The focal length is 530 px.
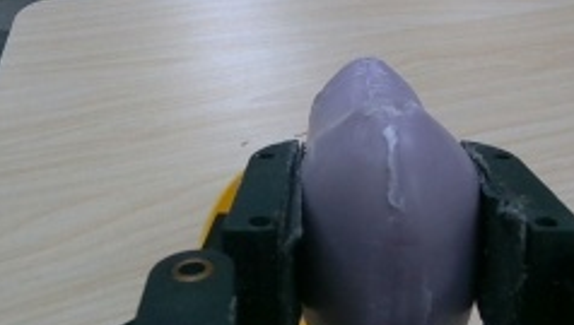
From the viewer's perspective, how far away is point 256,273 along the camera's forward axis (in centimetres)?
7.5

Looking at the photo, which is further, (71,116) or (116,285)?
(71,116)

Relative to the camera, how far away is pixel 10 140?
31.8 centimetres

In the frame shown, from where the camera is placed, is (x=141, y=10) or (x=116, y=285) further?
(x=141, y=10)

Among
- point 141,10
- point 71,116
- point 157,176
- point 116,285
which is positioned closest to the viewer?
point 116,285

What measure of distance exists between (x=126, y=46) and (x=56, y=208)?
142 millimetres

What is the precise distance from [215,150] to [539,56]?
22.9 centimetres

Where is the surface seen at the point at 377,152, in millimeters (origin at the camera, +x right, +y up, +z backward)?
(14, 1, -77)

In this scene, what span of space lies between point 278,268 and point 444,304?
2.6cm

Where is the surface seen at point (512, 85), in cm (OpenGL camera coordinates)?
(14.7, 5.0, -32.6)

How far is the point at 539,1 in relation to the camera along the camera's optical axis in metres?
0.395

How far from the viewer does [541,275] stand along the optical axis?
7.0cm

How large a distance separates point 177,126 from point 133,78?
59mm

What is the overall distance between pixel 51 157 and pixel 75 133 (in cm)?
2.0

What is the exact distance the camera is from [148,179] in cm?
29.1

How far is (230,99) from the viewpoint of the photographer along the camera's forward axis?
331 mm

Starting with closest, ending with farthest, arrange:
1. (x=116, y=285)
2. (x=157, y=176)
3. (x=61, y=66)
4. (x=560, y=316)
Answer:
(x=560, y=316)
(x=116, y=285)
(x=157, y=176)
(x=61, y=66)

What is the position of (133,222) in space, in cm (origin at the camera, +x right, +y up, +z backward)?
(-7.6, -3.0, -27.1)

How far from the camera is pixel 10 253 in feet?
0.865

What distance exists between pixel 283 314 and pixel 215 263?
1.3 centimetres

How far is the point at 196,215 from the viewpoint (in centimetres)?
27.1

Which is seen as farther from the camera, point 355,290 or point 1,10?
point 1,10

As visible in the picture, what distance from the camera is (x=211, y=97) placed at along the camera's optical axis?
0.335 metres
